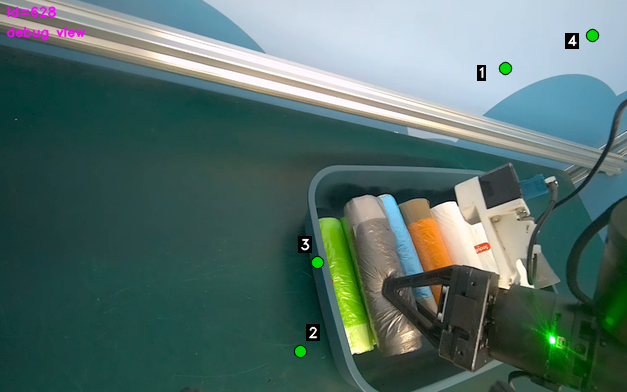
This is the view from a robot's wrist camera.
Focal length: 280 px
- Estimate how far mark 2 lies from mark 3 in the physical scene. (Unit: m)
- Approx. 0.094 m.
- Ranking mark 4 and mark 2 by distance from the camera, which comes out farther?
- Mark 4.
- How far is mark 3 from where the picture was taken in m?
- Approx. 0.285 m.
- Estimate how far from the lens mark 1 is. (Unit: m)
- Approx. 0.445 m.
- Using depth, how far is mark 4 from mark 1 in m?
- Approx. 0.120 m.
